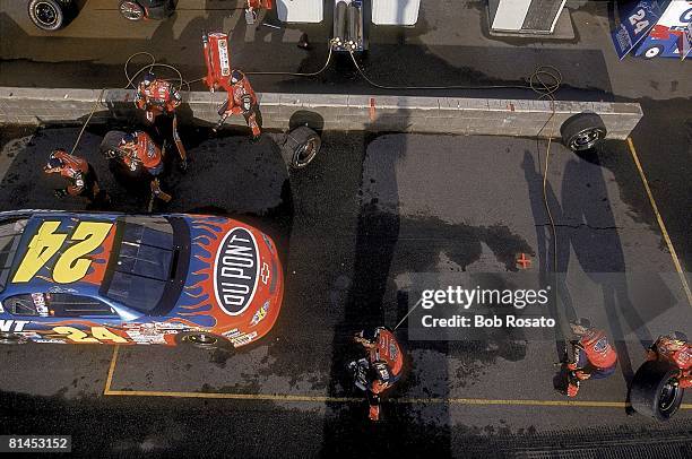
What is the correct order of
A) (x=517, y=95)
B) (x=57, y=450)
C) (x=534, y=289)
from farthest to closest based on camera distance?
(x=517, y=95) → (x=534, y=289) → (x=57, y=450)

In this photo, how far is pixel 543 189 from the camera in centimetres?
933

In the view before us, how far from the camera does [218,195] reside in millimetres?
9172

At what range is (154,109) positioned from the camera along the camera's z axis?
28.3 feet

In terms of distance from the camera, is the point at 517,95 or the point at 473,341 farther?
the point at 517,95

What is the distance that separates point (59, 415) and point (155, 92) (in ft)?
18.0

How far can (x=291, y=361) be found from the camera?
7.71 m

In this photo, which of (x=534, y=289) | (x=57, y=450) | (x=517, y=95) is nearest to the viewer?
(x=57, y=450)

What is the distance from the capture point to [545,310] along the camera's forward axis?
8203 mm

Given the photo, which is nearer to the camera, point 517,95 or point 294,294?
point 294,294

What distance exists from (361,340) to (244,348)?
224cm

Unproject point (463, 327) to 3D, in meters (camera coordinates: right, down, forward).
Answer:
(1.98, 1.66, 8.05)

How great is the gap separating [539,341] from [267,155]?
6.13 meters

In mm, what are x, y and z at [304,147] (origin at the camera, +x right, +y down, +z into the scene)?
(-792, -1573, 9133)

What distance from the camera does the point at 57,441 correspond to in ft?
23.2

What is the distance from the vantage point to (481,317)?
8.15 metres

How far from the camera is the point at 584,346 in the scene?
22.5 feet

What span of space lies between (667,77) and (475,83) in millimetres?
4553

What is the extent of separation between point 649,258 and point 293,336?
6.60 m

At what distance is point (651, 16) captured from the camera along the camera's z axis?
1039cm

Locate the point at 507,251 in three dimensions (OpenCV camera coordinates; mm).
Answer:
(2949, 404, 8711)

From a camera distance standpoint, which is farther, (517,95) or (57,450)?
(517,95)

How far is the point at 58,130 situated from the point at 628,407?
11.7 metres
